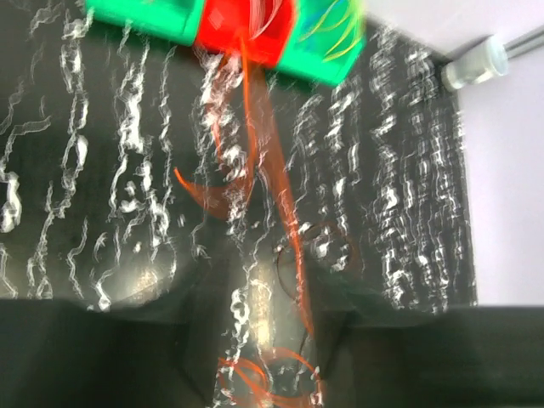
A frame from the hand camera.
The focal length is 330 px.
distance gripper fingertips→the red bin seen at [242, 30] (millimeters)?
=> 423
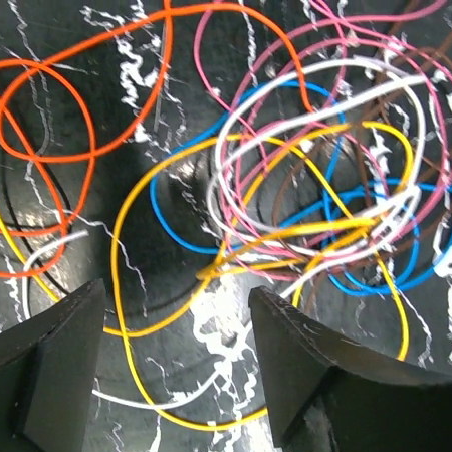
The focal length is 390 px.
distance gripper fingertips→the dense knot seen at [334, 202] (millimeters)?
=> 92
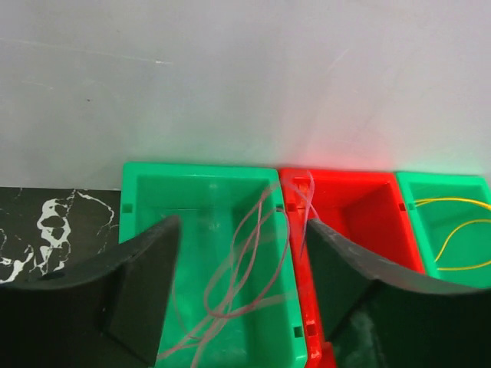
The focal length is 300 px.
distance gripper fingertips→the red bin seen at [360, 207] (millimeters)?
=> 203
